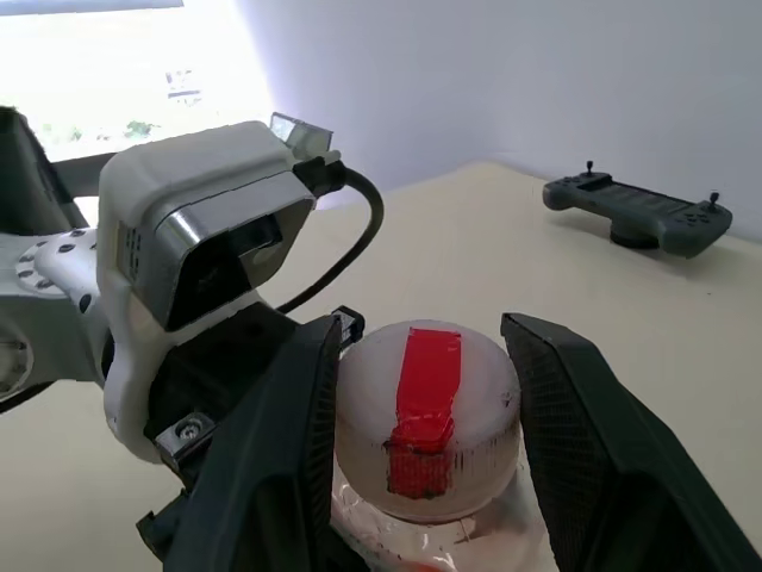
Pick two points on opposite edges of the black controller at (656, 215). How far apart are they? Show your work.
Real size ≈ 20.6 cm
Opposite edges: (545, 188), (724, 232)
Size in pixels = sqrt((724 - 545)^2 + (232 - 188)^2) = 184 px
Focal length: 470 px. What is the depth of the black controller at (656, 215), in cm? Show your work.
Depth = focal length * real size / size in pixels = 470 * 20.6 / 184 = 52.6 cm
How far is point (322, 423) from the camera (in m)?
0.069
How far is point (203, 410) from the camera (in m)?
0.139
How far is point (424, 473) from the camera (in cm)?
7.7
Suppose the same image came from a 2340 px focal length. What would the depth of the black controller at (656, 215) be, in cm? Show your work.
Depth = focal length * real size / size in pixels = 2340 * 20.6 / 184 = 262.0 cm
